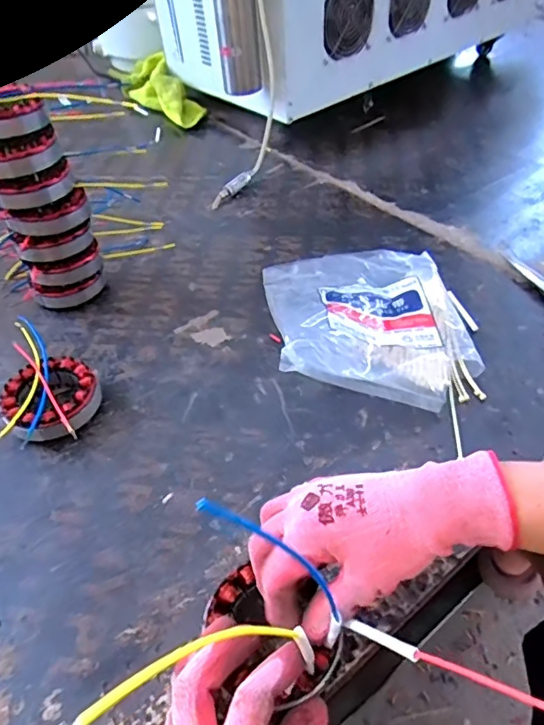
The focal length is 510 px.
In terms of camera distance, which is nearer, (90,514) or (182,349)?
(90,514)

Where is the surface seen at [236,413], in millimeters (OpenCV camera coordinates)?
(-34, 49, 480)

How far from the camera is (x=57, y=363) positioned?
499mm

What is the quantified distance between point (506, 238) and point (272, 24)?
0.458m

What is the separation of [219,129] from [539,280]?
64.4cm

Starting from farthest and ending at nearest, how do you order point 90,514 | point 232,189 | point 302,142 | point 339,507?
point 302,142, point 232,189, point 90,514, point 339,507

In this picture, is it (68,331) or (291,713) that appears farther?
(68,331)

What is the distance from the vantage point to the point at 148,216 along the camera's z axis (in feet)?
2.460

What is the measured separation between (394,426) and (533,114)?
0.825m

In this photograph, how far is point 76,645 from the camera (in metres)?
0.344

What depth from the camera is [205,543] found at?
0.391m

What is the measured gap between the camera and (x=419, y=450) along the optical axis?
0.441 metres

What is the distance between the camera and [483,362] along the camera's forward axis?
0.493 m

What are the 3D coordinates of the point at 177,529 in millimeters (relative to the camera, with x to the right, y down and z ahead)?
(-74, 132, 400)

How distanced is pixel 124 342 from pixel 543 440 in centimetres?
42.5

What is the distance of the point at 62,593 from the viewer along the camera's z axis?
369mm

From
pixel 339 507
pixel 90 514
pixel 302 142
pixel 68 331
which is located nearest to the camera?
pixel 339 507

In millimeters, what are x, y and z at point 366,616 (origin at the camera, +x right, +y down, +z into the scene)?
(65, 175, 349)

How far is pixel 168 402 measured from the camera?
494 mm

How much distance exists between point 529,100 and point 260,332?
86.7 cm

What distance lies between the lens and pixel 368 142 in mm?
904

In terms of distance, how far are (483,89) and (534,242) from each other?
663 mm
